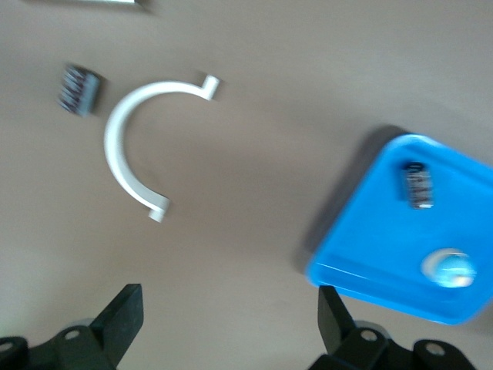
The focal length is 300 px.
Would tapping the white curved bracket from the right move it closer to the middle of the image? -> no
Moving sideways at a steady speed, the white curved bracket would exit the picture slowest by heading which way, right or left? -> right
